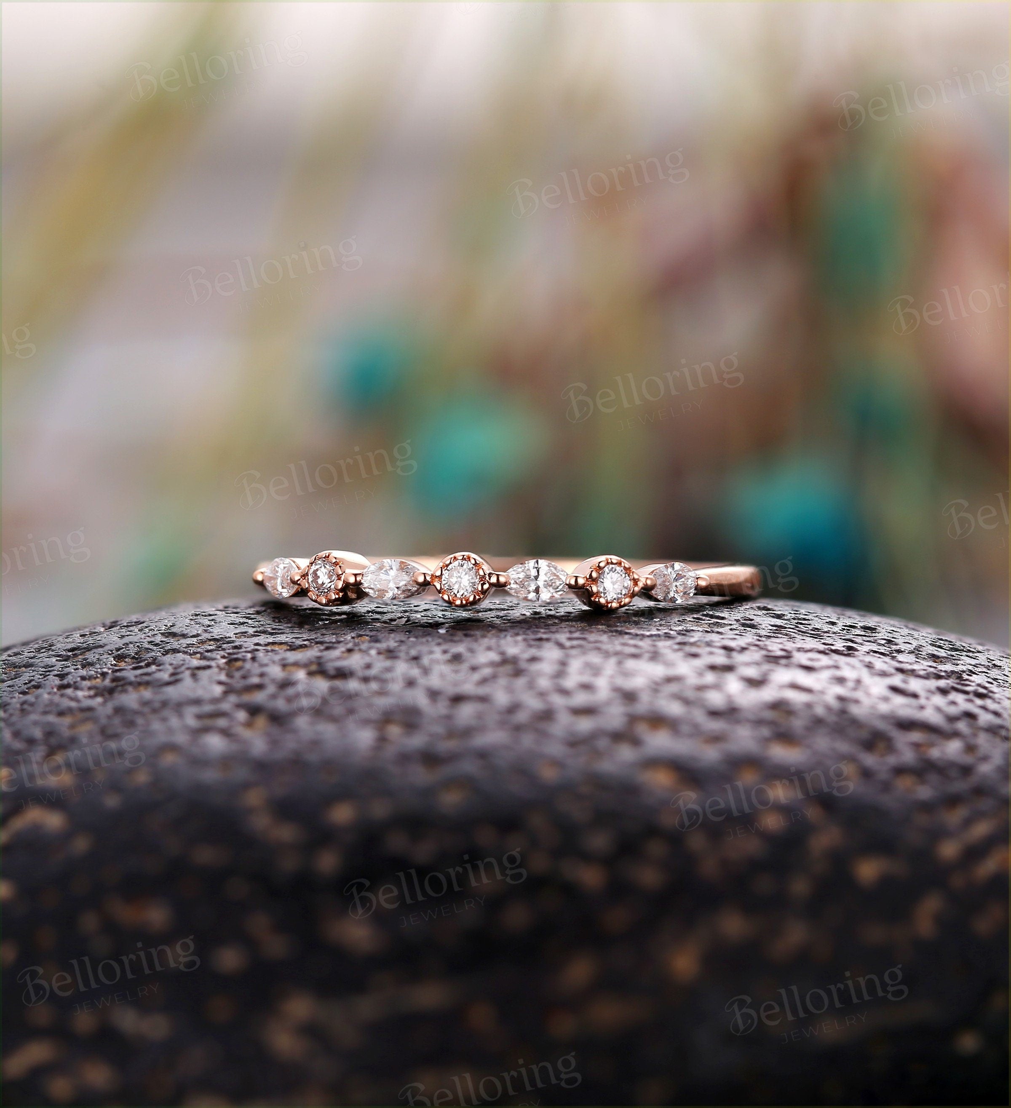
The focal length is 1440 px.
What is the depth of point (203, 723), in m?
0.04
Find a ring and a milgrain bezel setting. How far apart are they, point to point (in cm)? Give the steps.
Ring: pixel (483, 577), depth ≈ 5.2 cm
Milgrain bezel setting: pixel (595, 588), depth ≈ 5.2 cm
Gap in the image plane ≈ 0.4 cm
Depth gap = 5.2 − 5.2 = 0.0 cm
Total distance = √(gap in the image plane² + depth gap²) = √(0.4² + 0.0²) = 0.4 cm
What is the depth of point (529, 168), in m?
0.08
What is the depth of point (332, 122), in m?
0.08
